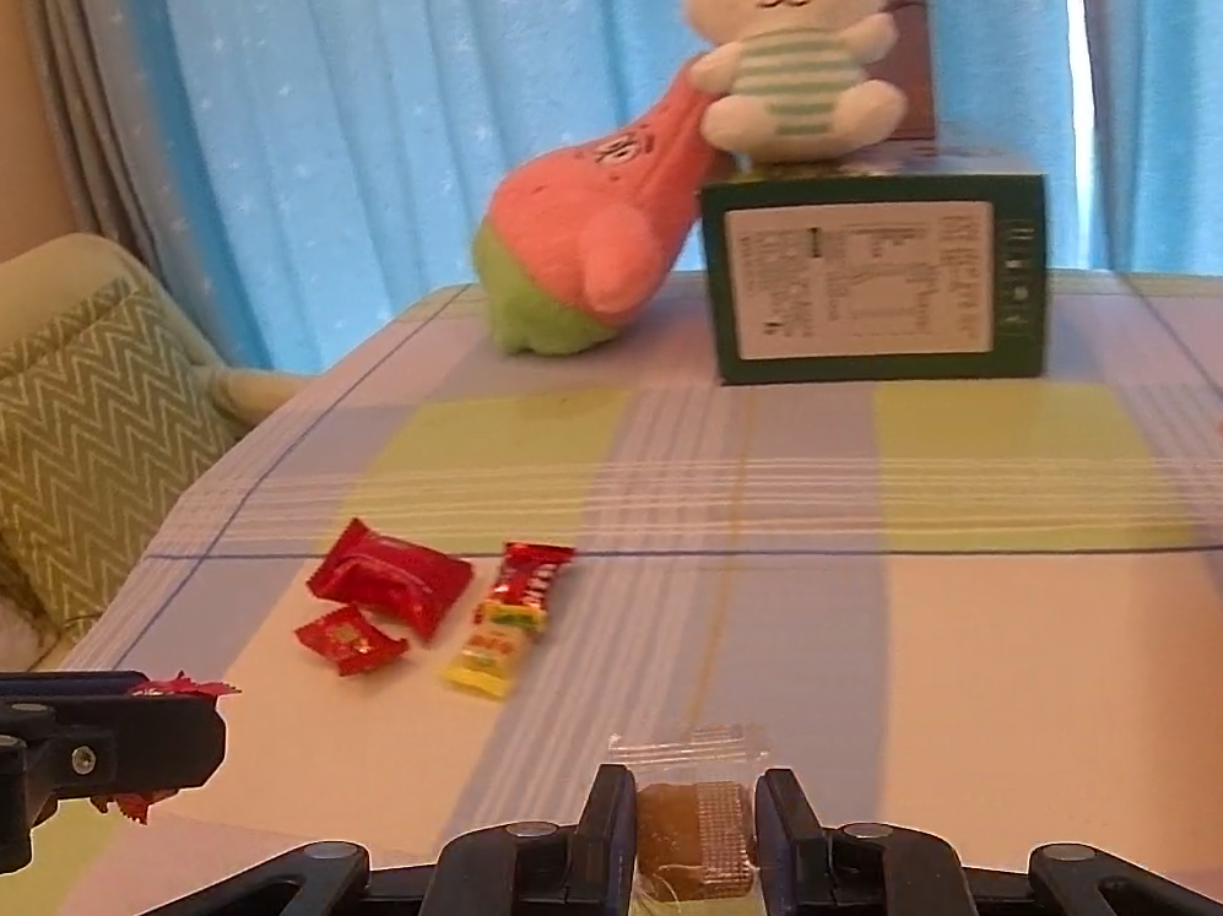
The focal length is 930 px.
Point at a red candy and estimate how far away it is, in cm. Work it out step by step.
Pixel: (393, 578)
Opposite edges: (376, 612), (405, 542)
Span in the image = √((405 − 376)² + (612 − 542)²) = 76 px
Physical span ≈ 3.4 cm
Distance from the camera = focal length × physical span / span in the image = 930 × 3.4 / 76 = 41.6 cm
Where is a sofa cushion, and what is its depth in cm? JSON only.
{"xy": [72, 439], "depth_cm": 98.0}
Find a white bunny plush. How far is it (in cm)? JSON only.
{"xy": [789, 1], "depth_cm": 46.0}
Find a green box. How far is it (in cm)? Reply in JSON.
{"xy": [897, 263], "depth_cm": 50.5}
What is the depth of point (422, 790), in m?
0.32
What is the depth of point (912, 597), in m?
0.38
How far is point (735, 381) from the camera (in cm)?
56.1
